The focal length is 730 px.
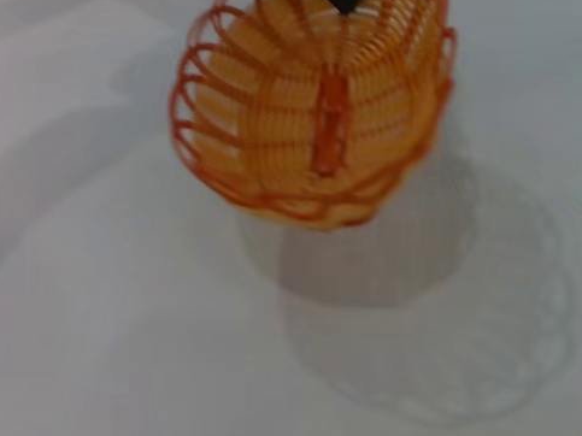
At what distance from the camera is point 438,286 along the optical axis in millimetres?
336

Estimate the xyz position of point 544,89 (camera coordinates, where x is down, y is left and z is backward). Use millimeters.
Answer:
(-78, -154, -446)

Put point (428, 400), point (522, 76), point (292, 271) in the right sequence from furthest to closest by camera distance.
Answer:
point (522, 76)
point (292, 271)
point (428, 400)

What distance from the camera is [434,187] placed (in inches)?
15.26

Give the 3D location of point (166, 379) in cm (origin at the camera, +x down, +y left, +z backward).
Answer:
(6.8, 5.2, -31.0)

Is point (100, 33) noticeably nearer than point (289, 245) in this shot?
No

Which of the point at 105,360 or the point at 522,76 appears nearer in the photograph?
the point at 105,360

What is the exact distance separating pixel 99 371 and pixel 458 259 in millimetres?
171

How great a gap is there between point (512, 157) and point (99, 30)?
32.9cm

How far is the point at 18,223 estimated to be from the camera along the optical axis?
395 millimetres

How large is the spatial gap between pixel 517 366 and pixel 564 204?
4.20 inches

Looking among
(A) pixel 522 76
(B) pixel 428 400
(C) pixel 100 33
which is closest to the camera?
(B) pixel 428 400

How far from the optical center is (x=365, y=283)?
34.0 centimetres

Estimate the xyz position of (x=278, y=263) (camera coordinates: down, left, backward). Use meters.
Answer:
(0.022, 0.006, -0.355)

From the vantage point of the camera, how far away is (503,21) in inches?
20.23

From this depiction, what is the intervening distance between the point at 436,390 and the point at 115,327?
0.145m

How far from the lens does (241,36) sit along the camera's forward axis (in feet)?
1.320

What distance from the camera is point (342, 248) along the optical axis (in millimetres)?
359

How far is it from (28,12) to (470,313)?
450mm

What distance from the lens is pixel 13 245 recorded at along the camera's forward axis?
383 millimetres

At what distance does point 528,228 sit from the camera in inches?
14.12

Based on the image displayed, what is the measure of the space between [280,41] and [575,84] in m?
0.185

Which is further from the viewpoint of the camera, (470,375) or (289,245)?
(289,245)
